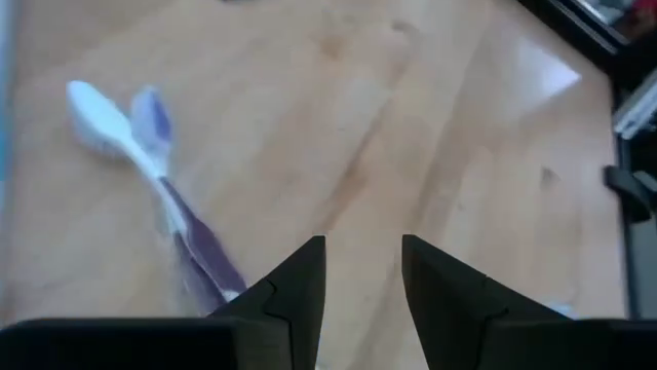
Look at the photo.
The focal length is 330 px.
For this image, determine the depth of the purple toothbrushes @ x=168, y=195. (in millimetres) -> Around 148 mm.
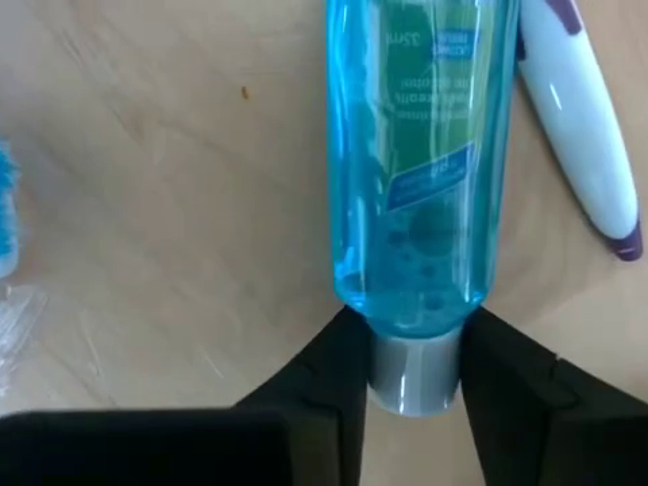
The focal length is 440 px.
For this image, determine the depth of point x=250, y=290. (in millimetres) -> Around 103 mm.
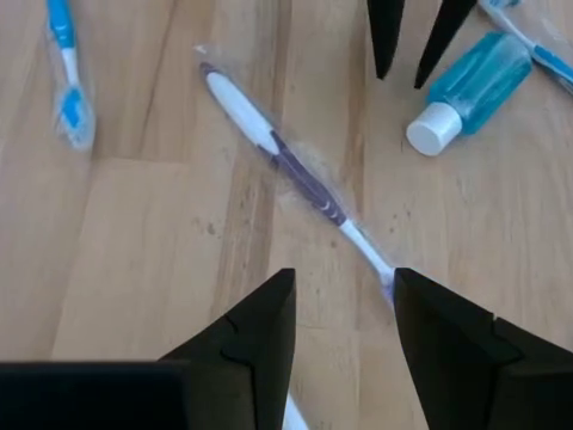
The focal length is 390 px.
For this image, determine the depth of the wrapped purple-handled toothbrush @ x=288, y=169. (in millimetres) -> Around 206 mm.
